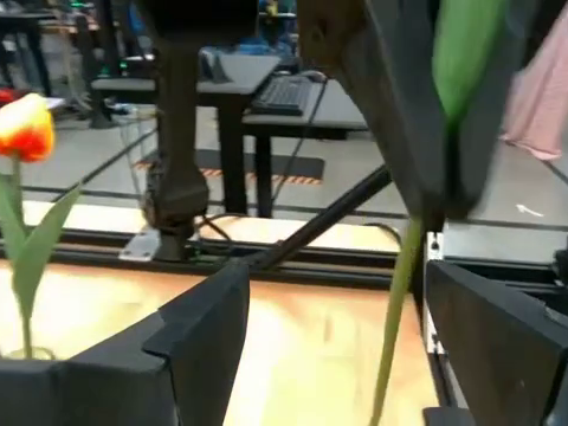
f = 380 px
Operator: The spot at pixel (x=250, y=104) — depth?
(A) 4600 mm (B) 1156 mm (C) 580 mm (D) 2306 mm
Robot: (B) 1156 mm
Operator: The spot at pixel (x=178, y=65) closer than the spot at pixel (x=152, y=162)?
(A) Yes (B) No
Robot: (A) Yes
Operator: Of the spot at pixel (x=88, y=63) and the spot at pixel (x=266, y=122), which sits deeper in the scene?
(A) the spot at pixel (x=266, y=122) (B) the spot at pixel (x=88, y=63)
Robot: (B) the spot at pixel (x=88, y=63)
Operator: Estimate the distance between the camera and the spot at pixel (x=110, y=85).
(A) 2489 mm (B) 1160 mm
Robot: (B) 1160 mm
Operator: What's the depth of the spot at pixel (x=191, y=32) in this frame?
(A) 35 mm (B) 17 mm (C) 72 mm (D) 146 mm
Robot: (D) 146 mm
